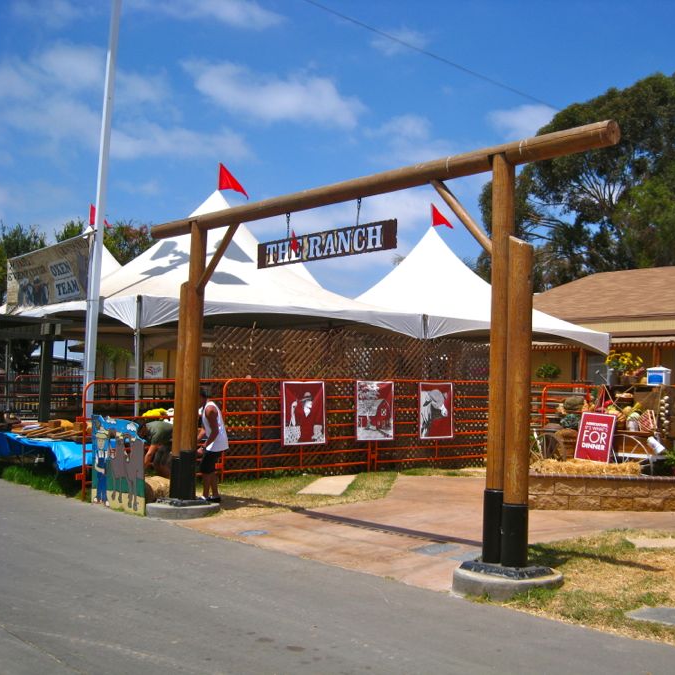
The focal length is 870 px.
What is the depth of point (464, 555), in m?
8.598
